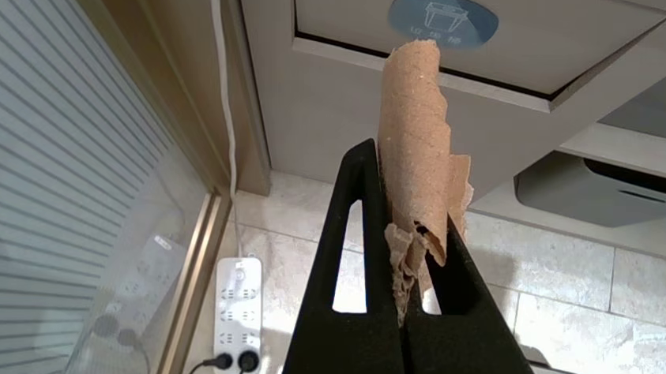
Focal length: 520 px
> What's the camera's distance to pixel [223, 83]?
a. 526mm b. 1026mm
a
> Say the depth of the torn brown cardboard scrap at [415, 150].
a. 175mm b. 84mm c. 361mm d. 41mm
b
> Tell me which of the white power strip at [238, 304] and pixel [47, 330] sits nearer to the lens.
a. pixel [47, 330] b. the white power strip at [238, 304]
a
